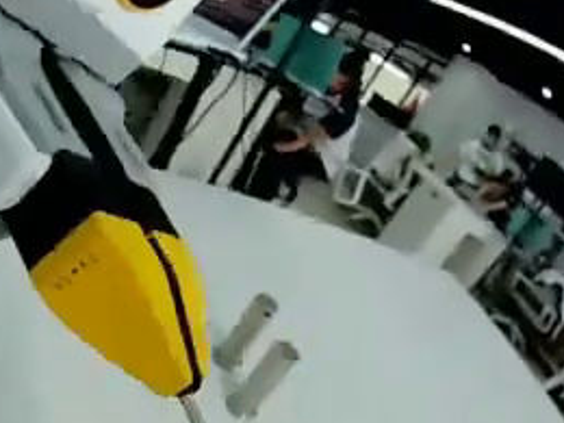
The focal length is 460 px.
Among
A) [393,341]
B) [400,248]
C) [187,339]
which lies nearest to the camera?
[187,339]

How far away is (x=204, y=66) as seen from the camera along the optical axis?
0.834 m

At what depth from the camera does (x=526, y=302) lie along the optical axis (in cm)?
405.8

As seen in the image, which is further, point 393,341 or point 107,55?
point 393,341

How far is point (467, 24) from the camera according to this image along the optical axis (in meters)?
5.309

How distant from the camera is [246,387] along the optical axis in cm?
30.2

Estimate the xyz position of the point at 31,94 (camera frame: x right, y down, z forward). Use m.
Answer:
(-0.065, -0.036, 0.112)

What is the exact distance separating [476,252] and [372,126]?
1418 mm

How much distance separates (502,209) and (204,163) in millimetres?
3112

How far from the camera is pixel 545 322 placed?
13.630 ft

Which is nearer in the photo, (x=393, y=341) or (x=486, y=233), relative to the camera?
(x=393, y=341)

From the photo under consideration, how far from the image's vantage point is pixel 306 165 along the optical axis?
2.522m

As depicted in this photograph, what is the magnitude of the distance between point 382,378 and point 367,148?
2.642 meters

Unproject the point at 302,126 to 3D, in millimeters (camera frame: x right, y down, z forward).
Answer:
(120, -445, 2413)

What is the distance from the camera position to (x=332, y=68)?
178.4 centimetres

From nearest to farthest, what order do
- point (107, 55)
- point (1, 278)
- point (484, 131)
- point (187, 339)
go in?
point (187, 339)
point (107, 55)
point (1, 278)
point (484, 131)

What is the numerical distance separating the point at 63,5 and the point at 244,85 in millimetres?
2030

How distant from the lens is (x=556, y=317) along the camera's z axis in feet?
13.788

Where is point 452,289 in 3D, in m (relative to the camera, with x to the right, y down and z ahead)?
(0.392, 0.153, 0.998)

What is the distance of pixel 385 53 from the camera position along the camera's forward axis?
18.672 ft

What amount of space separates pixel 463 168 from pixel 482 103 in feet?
3.223

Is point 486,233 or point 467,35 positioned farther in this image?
point 467,35

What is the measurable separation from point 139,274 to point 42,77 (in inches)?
2.92
